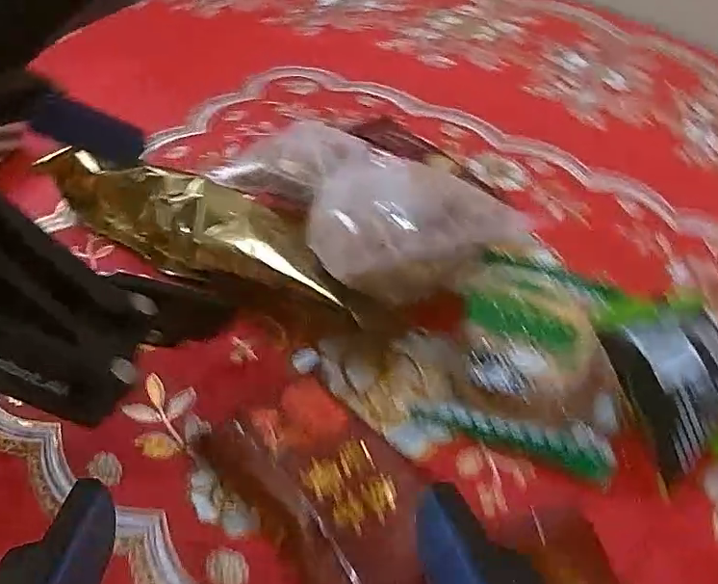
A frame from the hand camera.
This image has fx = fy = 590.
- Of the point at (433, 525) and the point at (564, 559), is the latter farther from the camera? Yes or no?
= Yes.
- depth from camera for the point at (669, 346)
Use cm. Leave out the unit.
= 16.4
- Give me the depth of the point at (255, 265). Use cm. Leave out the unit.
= 20.2
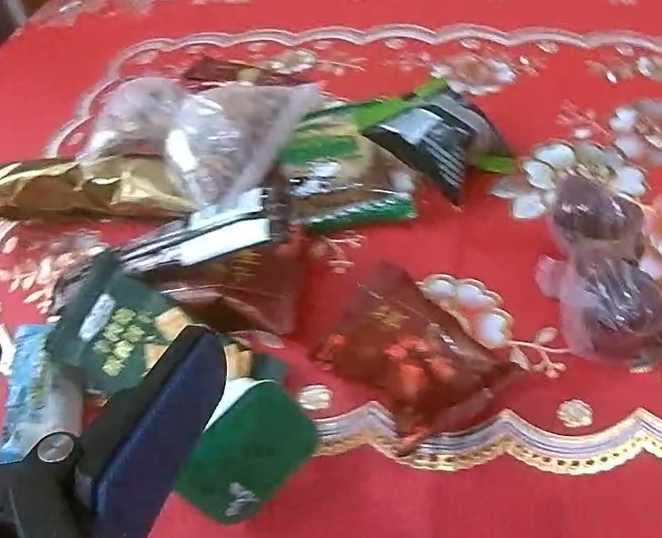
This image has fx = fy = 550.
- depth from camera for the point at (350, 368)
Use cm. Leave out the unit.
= 19.7
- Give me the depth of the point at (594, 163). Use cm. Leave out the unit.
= 24.3
